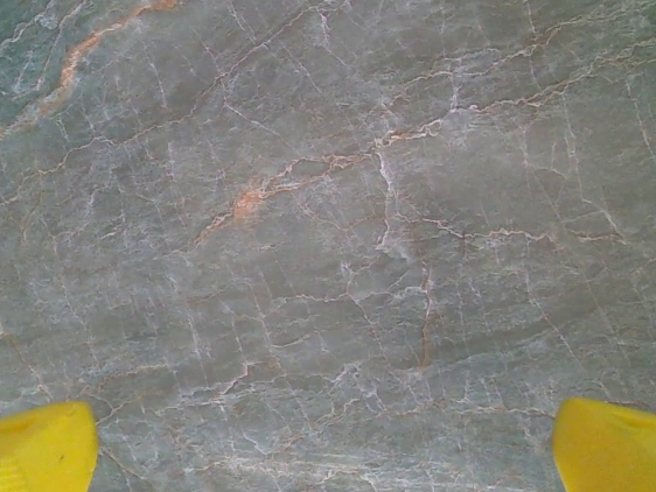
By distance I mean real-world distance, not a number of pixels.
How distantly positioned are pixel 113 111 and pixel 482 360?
0.199m

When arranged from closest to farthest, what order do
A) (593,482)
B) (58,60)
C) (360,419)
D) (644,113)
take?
(593,482) < (644,113) < (360,419) < (58,60)

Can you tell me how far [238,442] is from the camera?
20.7cm

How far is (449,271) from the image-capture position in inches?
7.18

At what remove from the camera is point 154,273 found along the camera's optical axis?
213 millimetres

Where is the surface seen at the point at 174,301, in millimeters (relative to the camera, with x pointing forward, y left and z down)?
(211, 72, 26)

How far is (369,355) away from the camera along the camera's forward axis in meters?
0.191

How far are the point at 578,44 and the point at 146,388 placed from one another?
0.235 m

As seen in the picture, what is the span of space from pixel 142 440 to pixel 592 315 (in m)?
0.207

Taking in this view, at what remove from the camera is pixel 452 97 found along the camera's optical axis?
179 millimetres

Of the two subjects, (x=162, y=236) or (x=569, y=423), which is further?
(x=162, y=236)

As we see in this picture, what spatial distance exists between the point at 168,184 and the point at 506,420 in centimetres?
17.6

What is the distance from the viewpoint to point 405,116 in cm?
18.3

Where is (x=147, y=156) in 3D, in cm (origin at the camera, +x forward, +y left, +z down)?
(21.1, 8.4, -4.2)

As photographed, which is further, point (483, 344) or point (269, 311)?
point (269, 311)

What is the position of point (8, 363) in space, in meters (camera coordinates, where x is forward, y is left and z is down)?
(0.236, 0.168, 0.062)

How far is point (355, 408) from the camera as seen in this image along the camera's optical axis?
194mm

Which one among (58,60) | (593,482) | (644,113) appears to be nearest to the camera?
(593,482)

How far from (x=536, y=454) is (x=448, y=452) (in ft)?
0.110

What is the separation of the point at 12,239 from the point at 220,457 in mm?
153

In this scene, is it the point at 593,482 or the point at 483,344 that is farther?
the point at 483,344

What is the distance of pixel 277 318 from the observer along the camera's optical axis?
200 millimetres

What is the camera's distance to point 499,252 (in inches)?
7.00
